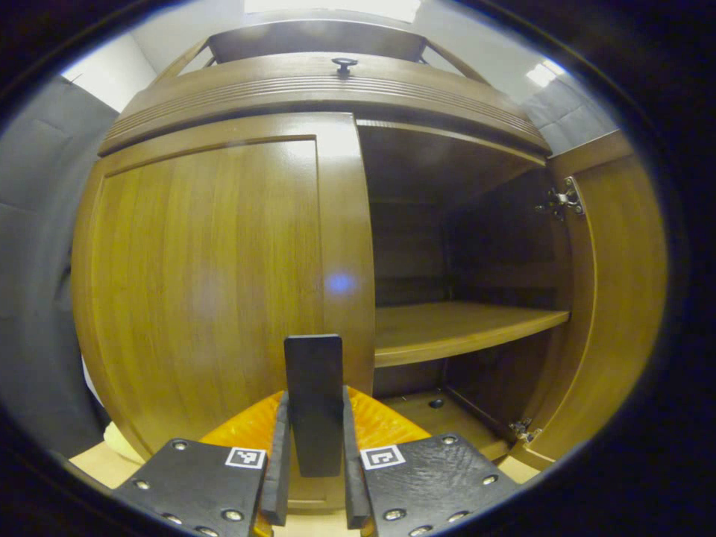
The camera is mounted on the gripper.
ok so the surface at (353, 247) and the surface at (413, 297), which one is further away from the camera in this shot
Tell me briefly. That's the surface at (413, 297).
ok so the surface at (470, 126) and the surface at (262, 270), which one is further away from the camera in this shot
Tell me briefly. That's the surface at (470, 126).
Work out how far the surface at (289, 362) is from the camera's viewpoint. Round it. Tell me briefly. That's 3 inches.
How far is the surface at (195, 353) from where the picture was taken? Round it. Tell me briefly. Close to 4 inches.
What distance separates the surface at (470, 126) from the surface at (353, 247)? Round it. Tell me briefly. They're about 5 inches apart.
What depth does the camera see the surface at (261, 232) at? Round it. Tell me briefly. That's 4 inches.
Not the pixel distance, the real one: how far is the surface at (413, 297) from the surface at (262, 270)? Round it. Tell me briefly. The distance is about 11 inches.
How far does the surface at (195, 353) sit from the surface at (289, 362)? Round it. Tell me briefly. It's about 2 inches.
